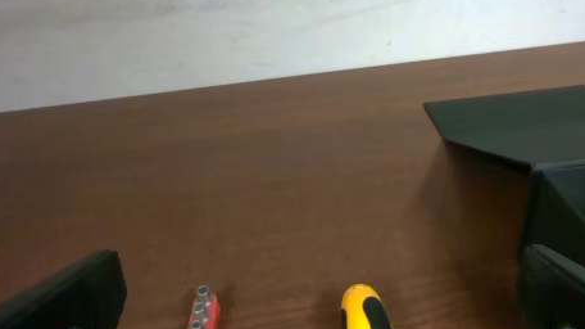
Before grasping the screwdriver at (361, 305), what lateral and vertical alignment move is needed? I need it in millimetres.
23 mm right; 135 mm down
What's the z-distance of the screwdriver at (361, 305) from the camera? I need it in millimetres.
248 mm
